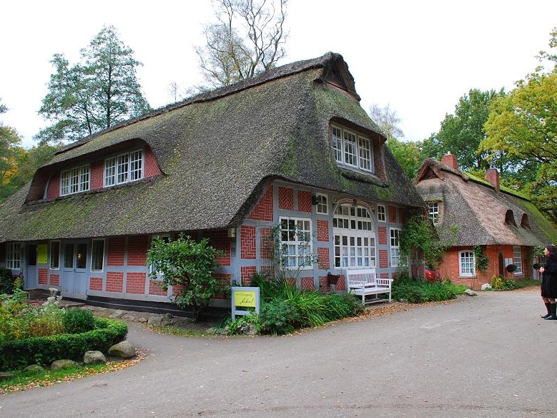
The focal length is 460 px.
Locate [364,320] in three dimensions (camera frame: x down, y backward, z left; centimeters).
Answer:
(280, -1166, -216)

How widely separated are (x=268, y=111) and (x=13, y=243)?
1281cm

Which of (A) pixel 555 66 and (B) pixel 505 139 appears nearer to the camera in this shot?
(A) pixel 555 66

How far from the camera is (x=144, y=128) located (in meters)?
17.2

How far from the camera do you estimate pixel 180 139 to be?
15469 mm

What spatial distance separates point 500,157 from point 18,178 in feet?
125

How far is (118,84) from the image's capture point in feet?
107

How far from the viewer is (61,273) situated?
1648 centimetres

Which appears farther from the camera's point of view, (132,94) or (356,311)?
(132,94)

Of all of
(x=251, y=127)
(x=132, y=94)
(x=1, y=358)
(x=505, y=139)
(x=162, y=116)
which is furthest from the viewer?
(x=132, y=94)

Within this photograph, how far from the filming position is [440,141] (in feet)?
139

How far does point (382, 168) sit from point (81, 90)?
77.6 ft

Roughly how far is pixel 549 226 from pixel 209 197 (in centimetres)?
2876

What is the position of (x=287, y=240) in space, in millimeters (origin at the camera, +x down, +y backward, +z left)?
(836, -12475, -232)

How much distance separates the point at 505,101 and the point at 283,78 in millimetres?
18511

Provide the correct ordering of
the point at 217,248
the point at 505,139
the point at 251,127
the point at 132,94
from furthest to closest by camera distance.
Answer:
the point at 132,94, the point at 505,139, the point at 251,127, the point at 217,248

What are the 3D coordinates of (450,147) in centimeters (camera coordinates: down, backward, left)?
(-546, -4136, -1540)

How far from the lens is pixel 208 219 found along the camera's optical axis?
1055 centimetres

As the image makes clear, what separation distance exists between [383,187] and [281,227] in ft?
16.0

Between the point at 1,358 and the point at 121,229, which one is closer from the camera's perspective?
the point at 1,358

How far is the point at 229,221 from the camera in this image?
9969 millimetres

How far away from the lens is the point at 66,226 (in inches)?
598

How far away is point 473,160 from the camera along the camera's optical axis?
1634 inches
